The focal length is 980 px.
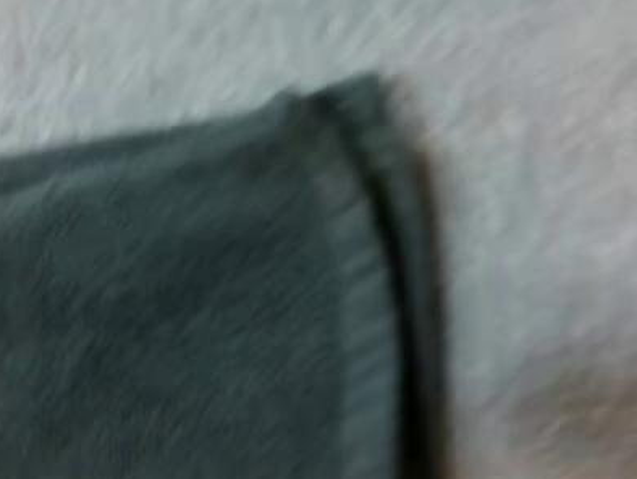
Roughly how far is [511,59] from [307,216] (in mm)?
63

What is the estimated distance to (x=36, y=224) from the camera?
0.953 ft

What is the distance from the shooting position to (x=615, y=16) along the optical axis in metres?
0.224

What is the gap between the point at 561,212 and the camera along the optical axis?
221 millimetres

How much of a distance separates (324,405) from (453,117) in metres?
0.077

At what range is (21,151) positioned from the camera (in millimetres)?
304

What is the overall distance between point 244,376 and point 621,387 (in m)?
0.093

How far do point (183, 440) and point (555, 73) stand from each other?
130mm

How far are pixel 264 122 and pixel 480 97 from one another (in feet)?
0.194

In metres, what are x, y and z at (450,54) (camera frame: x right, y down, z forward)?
(0.033, -0.046, 0.242)

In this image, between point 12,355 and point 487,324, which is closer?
point 487,324

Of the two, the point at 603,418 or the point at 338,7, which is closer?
the point at 603,418

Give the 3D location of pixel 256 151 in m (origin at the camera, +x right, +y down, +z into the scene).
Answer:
(-0.016, -0.023, 0.260)

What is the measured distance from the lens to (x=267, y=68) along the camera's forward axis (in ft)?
0.876

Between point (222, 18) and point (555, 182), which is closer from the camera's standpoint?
point (555, 182)

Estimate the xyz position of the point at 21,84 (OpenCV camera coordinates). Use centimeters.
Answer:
(-9.1, -4.8, 31.0)

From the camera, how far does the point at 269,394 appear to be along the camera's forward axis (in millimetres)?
245

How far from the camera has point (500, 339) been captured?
0.728 ft

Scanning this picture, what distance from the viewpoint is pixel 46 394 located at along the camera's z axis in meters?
0.277

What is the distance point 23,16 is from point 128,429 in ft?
0.450

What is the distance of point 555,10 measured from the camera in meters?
0.231
